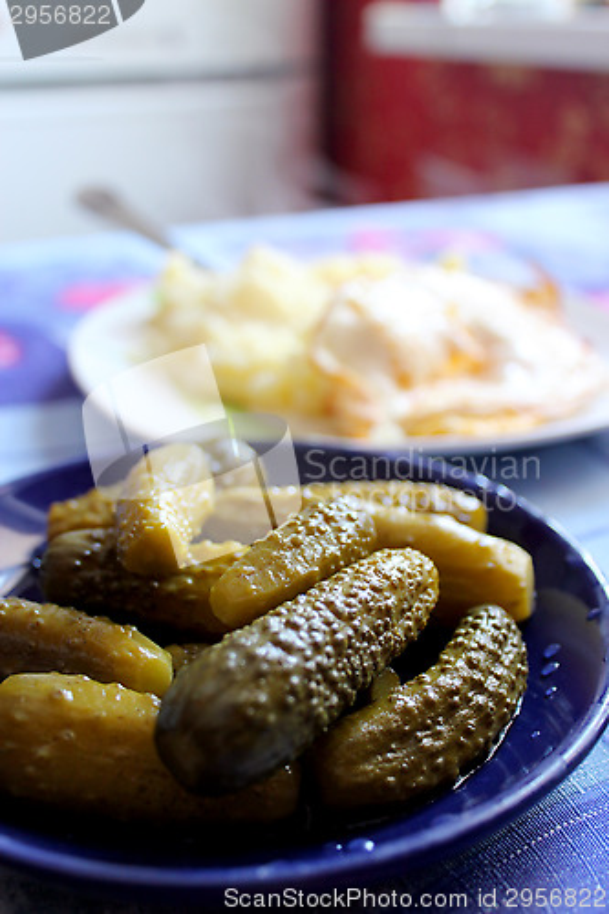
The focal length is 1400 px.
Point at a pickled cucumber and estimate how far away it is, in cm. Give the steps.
Pixel: (291, 673)
Opposite edges: (170, 768), (430, 563)
Size in pixels = sqrt((430 - 170)^2 + (768 - 563)^2) = 331 px
Physical size ≈ 7.3 cm
Distance from the camera = focal length * physical size / size in pixels = 1400 * 7.3 / 331 = 30.9 cm
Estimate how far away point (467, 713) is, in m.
0.332
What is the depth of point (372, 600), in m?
0.336
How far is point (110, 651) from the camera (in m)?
0.341
